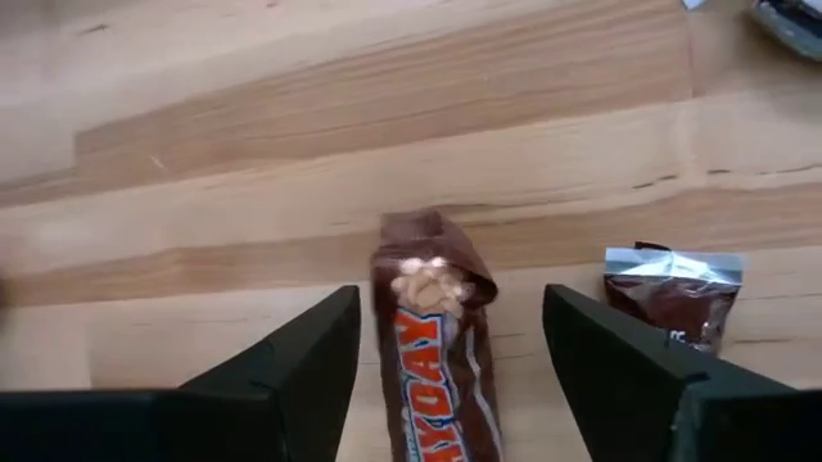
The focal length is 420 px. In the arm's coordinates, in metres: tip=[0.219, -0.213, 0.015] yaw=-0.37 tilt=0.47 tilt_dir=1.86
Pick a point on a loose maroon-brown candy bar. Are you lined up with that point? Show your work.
Loose maroon-brown candy bar: at (434, 347)
Going straight down, the gripper lands at: (459, 301)
Error right in the image ≈ -0.004 m
Error up in the image ≈ -0.009 m
Image right, in the arm's axes = (cos(yaw), sin(yaw)) = (cos(-0.37), sin(-0.37)) = (0.932, -0.362)
Image up, in the arm's axes = (-sin(yaw), cos(yaw)) = (0.362, 0.932)
Move = error right × image right + error up × image up = -0.004 × (0.932, -0.362) + (-0.009) × (0.362, 0.932) = (-0.007, -0.007) m
Target = tip + move = (0.219, -0.213) + (-0.007, -0.007) = (0.212, -0.220) m
Distance to move = √((-0.007)² + (-0.007)²) = 0.010 m
Lined up (within 0.02 m)? 0.010 < 0.02, so yes
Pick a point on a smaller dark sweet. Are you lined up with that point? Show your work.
Smaller dark sweet: at (674, 295)
Going straight down, the gripper lands at: (459, 301)
Error right in the image ≈ 0.054 m
Error up in the image ≈ 0.001 m
Image right, in the arm's axes = (cos(yaw), sin(yaw)) = (cos(-0.37), sin(-0.37)) = (0.932, -0.362)
Image up, in the arm's axes = (-sin(yaw), cos(yaw)) = (0.362, 0.932)
Move = error right × image right + error up × image up = 0.054 × (0.932, -0.362) + 0.001 × (0.362, 0.932) = (0.051, -0.019) m
Target = tip + move = (0.219, -0.213) + (0.051, -0.019) = (0.270, -0.232) m
Distance to move = √(0.051² + (-0.019)²) = 0.054 m
Lined up (within 0.02 m)? 0.054 ≥ 0.02, so no
